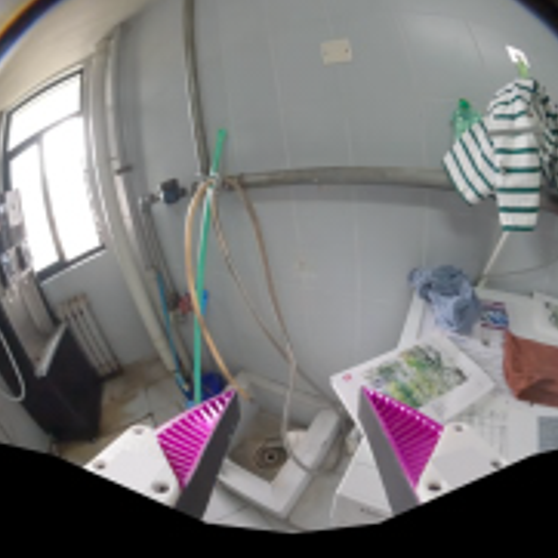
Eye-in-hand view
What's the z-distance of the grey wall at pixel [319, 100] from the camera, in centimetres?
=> Close to 62.7 cm.
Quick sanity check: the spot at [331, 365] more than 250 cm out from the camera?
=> no
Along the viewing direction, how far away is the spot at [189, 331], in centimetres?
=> That's 161.6 cm.
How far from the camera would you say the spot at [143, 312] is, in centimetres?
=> Estimated at 168.6 cm.
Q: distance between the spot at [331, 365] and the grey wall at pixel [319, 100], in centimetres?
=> It's about 95.5 cm.
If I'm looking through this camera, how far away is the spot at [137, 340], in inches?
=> It's roughly 80.2 in from the lens.
